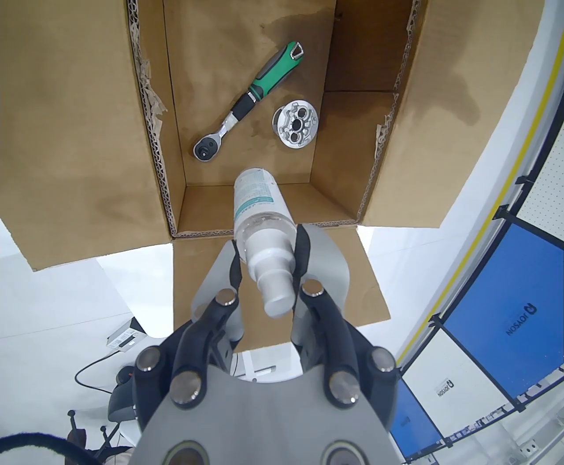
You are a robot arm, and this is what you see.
Input: Is point [183, 185] in front of point [286, 305], as seen from the camera? (Y/N)
Output: N.
Input: Is the disc at pixel [296, 125] in front of the open box at pixel [79, 132], as seen from the camera? (Y/N)
Output: N.
Input: Is point [448, 434] in front of the wrench at pixel [247, 101], as seen from the camera? (Y/N)
Output: N.
Input: Is point [102, 236] in front of point [398, 298], as seen from the camera? (Y/N)
Output: Y.
